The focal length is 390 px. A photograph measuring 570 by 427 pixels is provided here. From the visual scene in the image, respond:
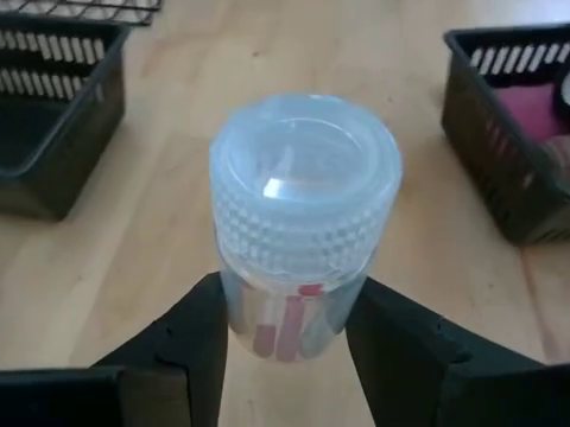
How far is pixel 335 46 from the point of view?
0.964 ft

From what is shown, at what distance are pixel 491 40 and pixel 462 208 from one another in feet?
0.289

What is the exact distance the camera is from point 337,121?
70 millimetres

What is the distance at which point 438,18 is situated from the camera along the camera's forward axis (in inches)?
12.92

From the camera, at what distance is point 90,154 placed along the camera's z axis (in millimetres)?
191

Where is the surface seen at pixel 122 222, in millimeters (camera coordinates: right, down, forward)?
(-82, 4, 187)

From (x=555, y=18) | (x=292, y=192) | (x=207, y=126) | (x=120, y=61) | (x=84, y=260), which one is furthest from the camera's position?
(x=555, y=18)

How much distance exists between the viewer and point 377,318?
0.083 meters

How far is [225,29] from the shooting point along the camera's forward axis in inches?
11.96

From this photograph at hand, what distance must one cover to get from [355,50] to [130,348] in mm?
283

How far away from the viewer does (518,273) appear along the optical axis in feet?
0.603

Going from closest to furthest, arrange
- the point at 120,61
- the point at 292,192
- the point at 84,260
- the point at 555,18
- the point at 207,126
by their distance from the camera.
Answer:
the point at 292,192 → the point at 84,260 → the point at 120,61 → the point at 207,126 → the point at 555,18

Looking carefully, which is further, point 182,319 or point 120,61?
point 120,61

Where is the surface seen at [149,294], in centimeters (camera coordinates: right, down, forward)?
(-6.0, 3.6, 16.5)

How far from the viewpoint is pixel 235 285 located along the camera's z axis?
0.077 metres

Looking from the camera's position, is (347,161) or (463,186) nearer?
(347,161)

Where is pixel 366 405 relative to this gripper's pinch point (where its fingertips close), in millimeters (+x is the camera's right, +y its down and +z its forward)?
(30, 51, 35)

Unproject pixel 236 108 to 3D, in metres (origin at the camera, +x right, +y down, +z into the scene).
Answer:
(-0.031, -0.067, 0.245)

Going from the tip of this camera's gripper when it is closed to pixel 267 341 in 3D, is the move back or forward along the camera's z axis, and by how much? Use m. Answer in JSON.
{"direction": "back", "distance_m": 0.021}

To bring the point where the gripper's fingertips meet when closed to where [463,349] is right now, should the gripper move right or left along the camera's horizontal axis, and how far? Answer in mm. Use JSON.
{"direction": "right", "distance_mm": 29}

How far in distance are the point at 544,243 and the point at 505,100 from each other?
0.074 m

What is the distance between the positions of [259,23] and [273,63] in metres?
0.058

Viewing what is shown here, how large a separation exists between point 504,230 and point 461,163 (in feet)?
0.165

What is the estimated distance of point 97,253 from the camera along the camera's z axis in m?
0.175

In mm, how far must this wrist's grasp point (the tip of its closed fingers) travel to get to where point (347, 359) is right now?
63

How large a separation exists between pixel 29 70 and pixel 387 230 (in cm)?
22.7
